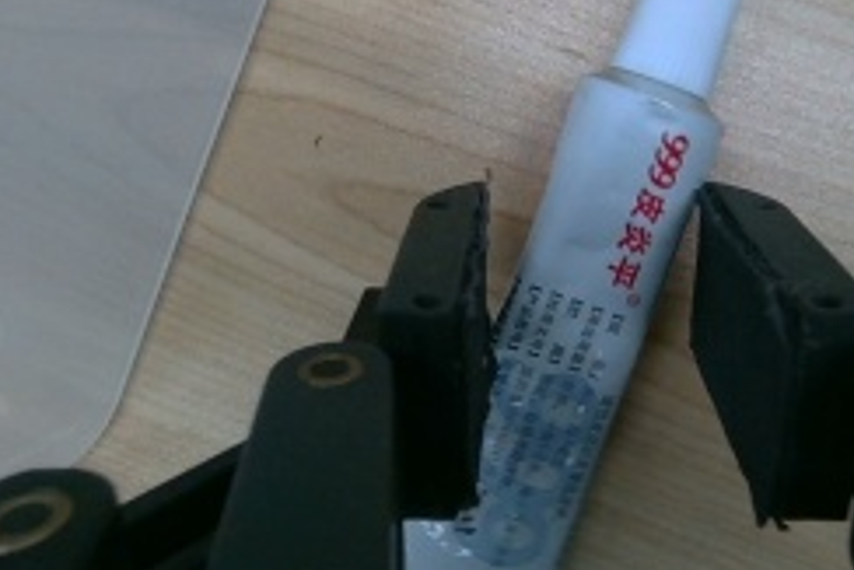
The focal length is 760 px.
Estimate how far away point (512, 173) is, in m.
0.122
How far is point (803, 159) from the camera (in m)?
0.119
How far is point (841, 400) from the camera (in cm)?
7.1
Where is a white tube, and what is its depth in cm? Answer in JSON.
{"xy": [614, 285], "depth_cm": 9.0}
